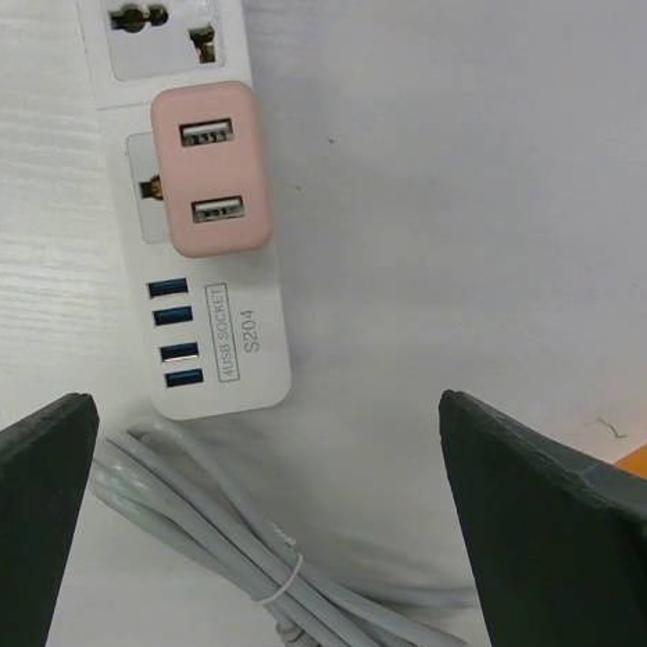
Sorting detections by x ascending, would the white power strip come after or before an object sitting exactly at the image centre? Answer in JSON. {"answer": "before"}
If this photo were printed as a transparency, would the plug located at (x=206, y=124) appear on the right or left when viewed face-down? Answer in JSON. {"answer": "right"}
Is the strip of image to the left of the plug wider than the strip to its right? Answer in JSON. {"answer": "no"}
